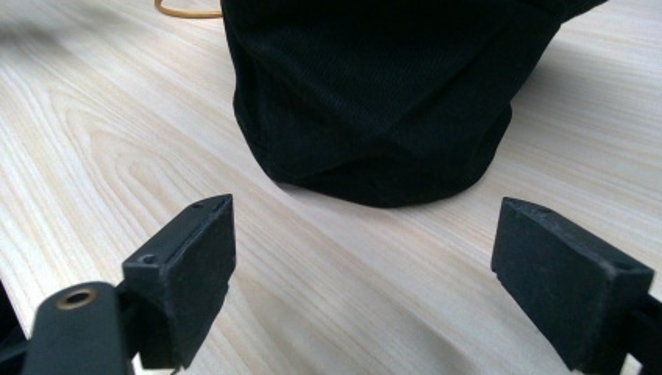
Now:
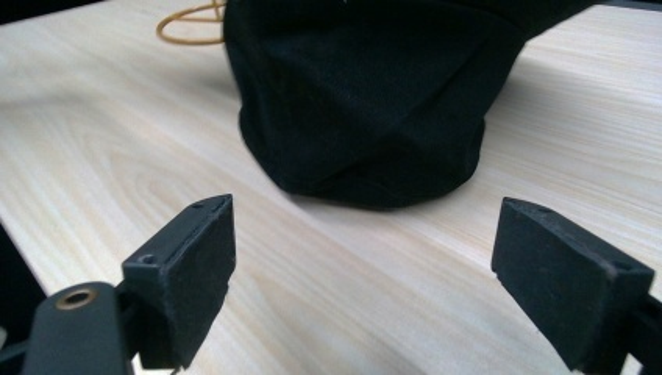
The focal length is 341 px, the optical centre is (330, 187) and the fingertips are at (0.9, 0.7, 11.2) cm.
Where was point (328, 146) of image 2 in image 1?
[318, 142]
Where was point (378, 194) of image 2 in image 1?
[371, 195]
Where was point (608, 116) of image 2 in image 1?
[649, 107]
